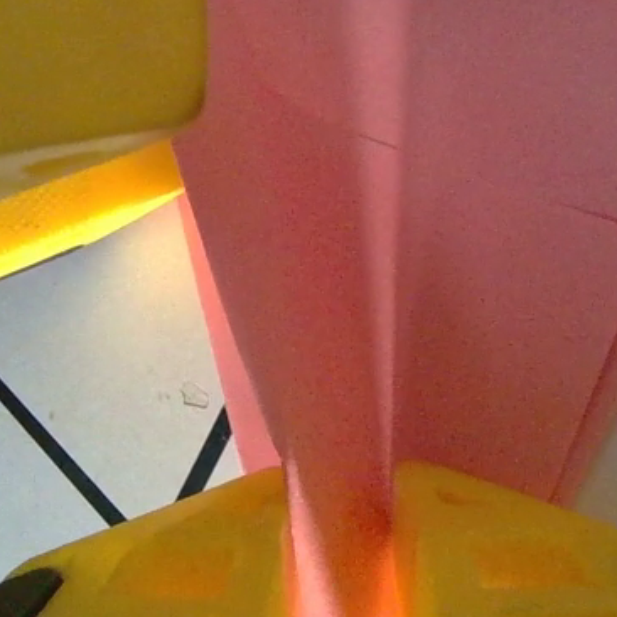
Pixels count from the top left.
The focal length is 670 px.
- gripper advance to level with the pink paper at (x=494, y=53) (cm): 3
- fingertip-to-pink paper at (x=494, y=53) lateral offset (cm; count right as positive): 2
- tool-frame up/down offset to the pink paper at (x=494, y=53) (cm; count down as positive): -6
